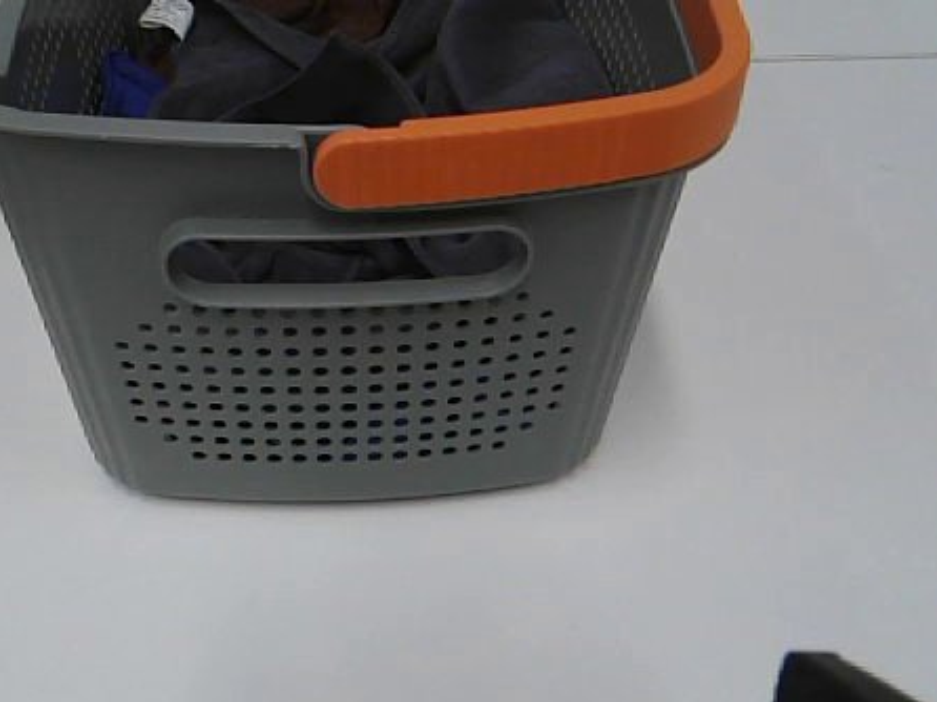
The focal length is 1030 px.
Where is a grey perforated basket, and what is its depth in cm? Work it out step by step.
Location: (459, 383)
Opposite edges: (2, 207), (611, 391)
Apparent size = √((611 − 2)² + (391 − 207)²) = 636 px
Physical size ≈ 23.8 cm
Depth = focal length × physical size / apparent size = 1030 × 23.8 / 636 = 38.5 cm
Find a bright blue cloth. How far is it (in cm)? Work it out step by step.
Location: (133, 85)
Opposite edges: (103, 84), (167, 84)
Apparent size = 167 − 103 = 64 px
Physical size ≈ 3.4 cm
Depth = focal length × physical size / apparent size = 1030 × 3.4 / 64 = 54.7 cm
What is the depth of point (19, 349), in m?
0.522
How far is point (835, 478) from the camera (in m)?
0.465
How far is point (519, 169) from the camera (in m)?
0.309
